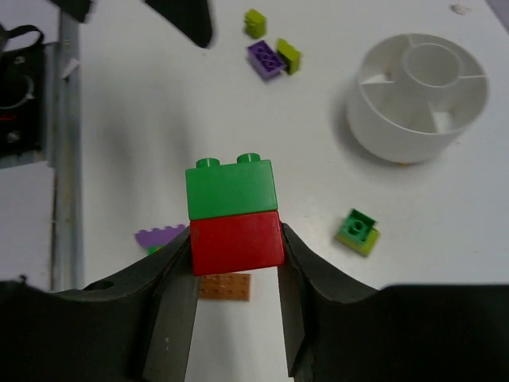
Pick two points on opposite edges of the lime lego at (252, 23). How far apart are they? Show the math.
Real size ≈ 3.6 cm
Edge pixels: (244, 23), (266, 23)
Size in the image = 266 - 244 = 22 px
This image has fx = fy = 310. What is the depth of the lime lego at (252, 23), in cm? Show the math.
Distance = focal length × real size / size in the image = 310 × 3.6 / 22 = 50.7 cm
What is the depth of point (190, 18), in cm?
20.3
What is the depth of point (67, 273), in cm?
39.3
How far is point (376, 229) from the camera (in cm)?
39.8
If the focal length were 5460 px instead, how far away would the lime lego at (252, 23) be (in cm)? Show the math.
Distance = focal length × real size / size in the image = 5460 × 3.6 / 22 = 893.5 cm
